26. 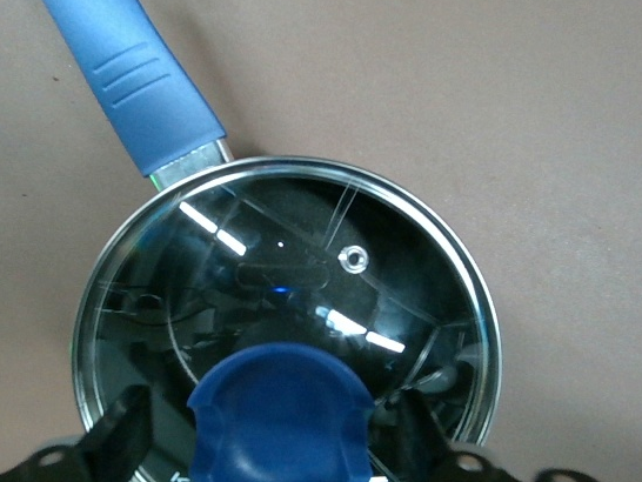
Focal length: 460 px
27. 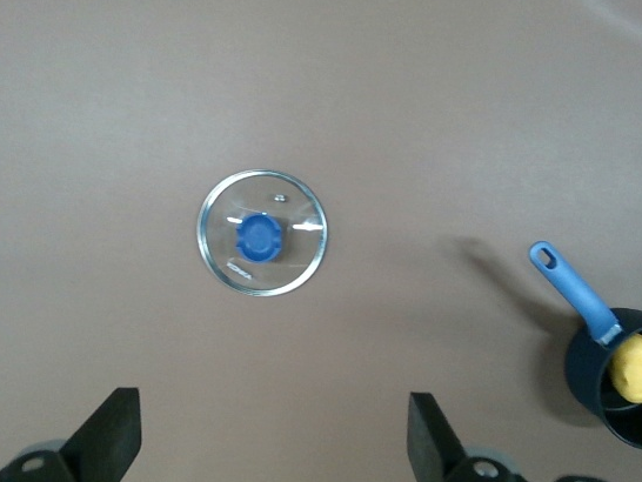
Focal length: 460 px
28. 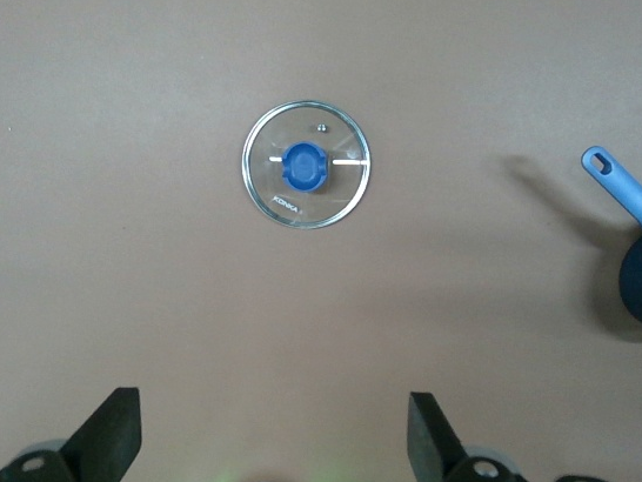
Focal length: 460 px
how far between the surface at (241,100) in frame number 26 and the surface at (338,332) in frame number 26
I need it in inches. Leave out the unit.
5.5
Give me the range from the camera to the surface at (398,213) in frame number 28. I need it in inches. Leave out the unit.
25.0
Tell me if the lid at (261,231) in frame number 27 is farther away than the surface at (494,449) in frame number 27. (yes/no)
no
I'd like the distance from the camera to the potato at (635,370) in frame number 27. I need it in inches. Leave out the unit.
22.6
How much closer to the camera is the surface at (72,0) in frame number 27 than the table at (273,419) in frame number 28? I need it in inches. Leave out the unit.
4.7
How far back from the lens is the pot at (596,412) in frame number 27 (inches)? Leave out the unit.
23.3
